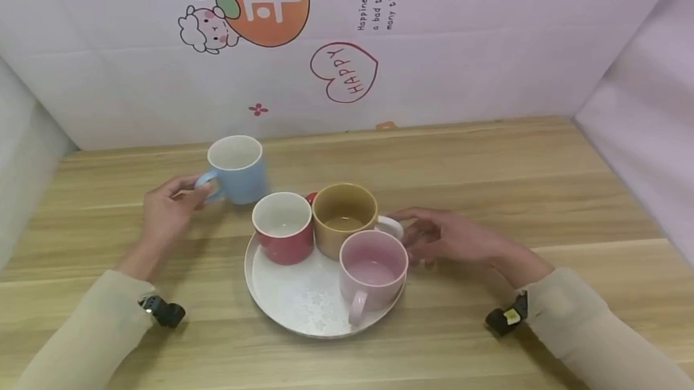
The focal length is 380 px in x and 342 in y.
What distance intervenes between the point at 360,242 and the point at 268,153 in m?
0.308

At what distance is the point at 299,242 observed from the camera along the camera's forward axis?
0.527 meters

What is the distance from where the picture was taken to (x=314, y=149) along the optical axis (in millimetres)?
713

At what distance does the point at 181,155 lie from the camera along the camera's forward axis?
72.9 centimetres

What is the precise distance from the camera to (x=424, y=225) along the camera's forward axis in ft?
1.862

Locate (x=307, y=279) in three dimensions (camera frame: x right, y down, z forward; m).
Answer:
(-0.057, 0.132, 0.542)

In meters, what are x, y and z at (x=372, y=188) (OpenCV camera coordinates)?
(0.042, -0.014, 0.667)

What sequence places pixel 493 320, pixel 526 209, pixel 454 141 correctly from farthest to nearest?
pixel 454 141
pixel 526 209
pixel 493 320

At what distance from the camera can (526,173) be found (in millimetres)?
694

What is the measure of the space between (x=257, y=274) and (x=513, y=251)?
0.332m

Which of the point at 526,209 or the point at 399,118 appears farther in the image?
the point at 399,118

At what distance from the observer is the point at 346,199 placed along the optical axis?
516 mm

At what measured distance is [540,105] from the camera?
0.763m

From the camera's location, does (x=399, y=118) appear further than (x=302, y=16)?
Yes

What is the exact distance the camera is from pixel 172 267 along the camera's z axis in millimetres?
556

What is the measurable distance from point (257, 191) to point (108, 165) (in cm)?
35.0

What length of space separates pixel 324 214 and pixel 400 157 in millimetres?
229

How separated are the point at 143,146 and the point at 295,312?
0.505 metres

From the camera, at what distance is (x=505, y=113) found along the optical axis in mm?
781

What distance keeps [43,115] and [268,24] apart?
0.460m

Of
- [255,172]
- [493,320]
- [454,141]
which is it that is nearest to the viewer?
[493,320]

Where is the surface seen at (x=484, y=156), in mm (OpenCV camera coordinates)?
(244, -79, 713)

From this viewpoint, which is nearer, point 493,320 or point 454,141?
point 493,320
